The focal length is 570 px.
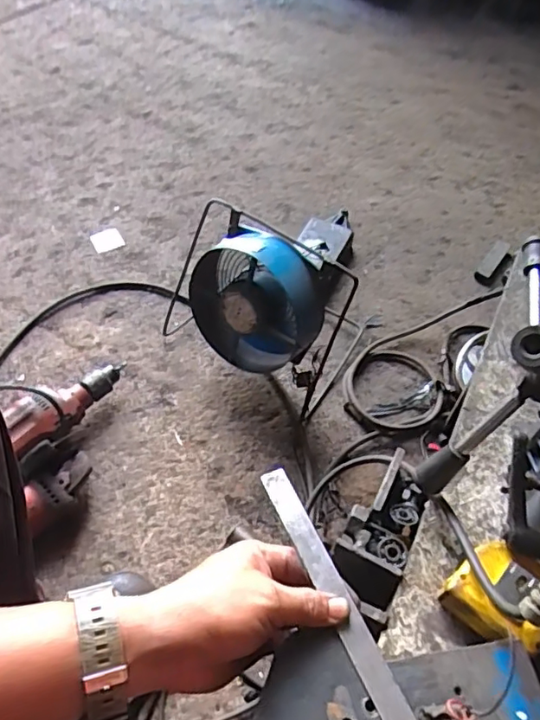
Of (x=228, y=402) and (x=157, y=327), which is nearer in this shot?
(x=228, y=402)

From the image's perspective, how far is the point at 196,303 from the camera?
90.0 centimetres

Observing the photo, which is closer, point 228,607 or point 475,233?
point 228,607

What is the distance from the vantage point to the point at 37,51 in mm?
1533

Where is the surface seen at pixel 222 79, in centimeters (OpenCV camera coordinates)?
(-12.3, -73.1, 147.7)

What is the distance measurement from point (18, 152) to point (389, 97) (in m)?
0.926

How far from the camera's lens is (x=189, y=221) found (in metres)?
1.174

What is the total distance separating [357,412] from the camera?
0.903m

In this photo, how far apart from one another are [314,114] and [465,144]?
37.0 cm

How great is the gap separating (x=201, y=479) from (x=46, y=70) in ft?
4.193

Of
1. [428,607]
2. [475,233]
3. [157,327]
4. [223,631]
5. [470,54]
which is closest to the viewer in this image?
[223,631]

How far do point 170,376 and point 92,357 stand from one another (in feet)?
0.467

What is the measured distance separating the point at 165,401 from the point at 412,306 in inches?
19.32

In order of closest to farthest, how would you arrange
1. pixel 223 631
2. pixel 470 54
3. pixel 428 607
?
pixel 223 631 → pixel 428 607 → pixel 470 54

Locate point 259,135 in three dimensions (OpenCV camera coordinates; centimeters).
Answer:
(-2.6, -53.5, 135.3)

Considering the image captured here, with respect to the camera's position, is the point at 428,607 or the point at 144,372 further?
the point at 144,372

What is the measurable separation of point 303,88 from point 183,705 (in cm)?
138.1

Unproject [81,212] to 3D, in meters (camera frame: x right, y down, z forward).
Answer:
(-0.399, -0.312, 1.191)

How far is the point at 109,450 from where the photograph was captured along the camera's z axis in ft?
2.801

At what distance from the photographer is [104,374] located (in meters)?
0.879

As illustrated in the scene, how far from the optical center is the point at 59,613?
324 millimetres

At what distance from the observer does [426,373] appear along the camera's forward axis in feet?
3.165

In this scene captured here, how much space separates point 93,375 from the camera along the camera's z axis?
87.7cm
